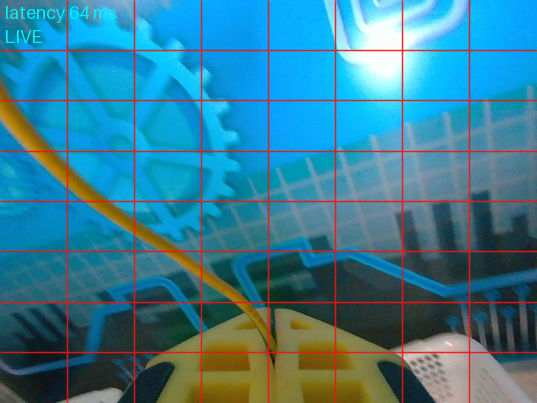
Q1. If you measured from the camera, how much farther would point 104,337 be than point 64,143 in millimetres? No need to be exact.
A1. 191 millimeters.

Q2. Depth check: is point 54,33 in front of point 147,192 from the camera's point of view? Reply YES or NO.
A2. YES.

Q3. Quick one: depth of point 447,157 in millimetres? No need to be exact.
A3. About 357 millimeters from the camera.

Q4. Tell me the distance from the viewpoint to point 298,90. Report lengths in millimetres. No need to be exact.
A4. About 340 millimeters from the camera.

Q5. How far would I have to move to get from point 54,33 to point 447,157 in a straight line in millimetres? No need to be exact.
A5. That's roughly 437 millimeters.

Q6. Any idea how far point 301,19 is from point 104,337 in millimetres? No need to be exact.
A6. 600 millimeters

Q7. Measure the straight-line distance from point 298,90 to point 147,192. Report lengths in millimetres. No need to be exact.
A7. roughly 230 millimeters

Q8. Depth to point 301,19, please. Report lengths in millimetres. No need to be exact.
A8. It's about 306 millimeters away.

